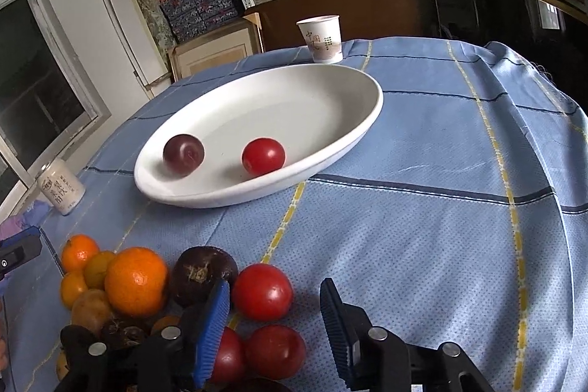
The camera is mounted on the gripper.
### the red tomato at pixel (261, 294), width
3.0 cm.

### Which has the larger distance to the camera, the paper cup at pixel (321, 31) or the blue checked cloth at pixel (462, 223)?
The paper cup.

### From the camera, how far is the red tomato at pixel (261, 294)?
11.8 cm.

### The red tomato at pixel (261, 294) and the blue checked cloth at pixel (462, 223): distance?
12.8 cm.

